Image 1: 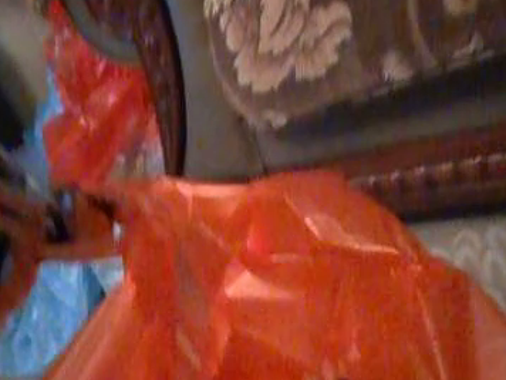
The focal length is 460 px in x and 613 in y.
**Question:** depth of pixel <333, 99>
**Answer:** approx. 610mm

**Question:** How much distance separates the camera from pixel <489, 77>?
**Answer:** approx. 577mm

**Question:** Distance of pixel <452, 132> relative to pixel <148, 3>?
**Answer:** approx. 502mm

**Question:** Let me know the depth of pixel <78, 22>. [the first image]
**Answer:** approx. 878mm

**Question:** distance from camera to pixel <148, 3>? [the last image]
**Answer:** approx. 792mm

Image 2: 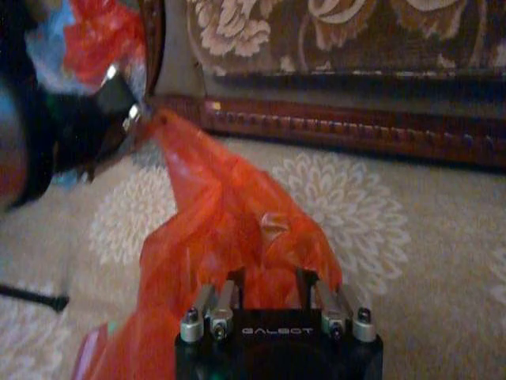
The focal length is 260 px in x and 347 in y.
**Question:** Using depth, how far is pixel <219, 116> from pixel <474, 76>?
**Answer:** approx. 651mm

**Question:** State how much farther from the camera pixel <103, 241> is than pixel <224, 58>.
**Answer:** approx. 103mm

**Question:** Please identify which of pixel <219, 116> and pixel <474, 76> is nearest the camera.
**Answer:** pixel <474, 76>

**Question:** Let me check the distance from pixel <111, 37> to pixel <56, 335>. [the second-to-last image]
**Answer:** approx. 502mm

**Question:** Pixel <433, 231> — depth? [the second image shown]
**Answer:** approx. 621mm

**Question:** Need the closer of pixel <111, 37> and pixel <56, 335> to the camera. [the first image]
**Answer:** pixel <111, 37>

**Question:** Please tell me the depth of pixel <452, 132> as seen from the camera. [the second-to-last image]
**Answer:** approx. 638mm

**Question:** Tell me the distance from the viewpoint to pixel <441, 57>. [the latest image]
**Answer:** approx. 482mm

